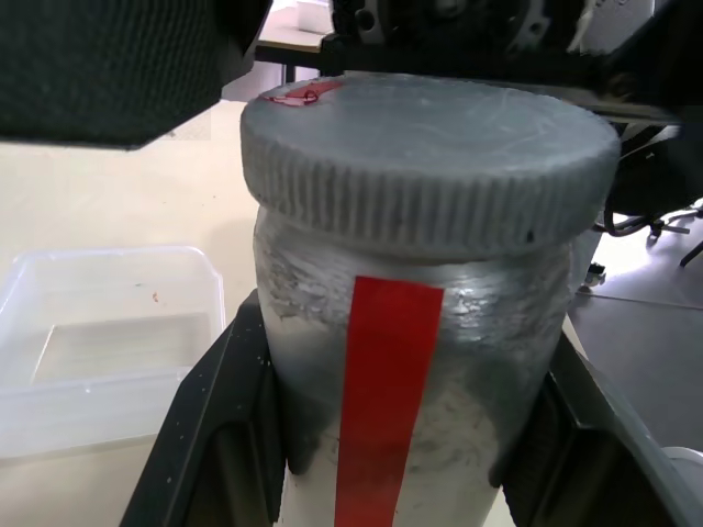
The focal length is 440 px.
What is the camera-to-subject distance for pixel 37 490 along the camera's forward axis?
185mm

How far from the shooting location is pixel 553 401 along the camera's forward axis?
6.0 cm

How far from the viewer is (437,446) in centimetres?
6.0

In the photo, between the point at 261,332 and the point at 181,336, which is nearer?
the point at 261,332

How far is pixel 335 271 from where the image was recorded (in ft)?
0.179

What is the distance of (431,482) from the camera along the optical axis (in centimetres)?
6.4

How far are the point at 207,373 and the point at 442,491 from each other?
0.129 feet

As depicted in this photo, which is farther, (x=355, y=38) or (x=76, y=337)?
(x=76, y=337)

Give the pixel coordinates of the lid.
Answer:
(428,154)

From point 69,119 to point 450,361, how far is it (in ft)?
0.166

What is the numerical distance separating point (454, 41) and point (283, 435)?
0.263 feet

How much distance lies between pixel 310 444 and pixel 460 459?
0.073ft

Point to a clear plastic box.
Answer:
[100,351]

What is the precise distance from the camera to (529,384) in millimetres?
61

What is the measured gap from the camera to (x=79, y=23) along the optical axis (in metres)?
0.042

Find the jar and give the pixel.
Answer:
(423, 363)

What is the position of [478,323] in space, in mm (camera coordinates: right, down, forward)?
(16, 7, 55)

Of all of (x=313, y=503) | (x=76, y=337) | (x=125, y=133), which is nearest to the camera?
(x=125, y=133)

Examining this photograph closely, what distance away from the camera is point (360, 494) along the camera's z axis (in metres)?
0.065

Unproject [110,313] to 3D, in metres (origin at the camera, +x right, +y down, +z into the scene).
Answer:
(-0.152, 0.030, 0.271)
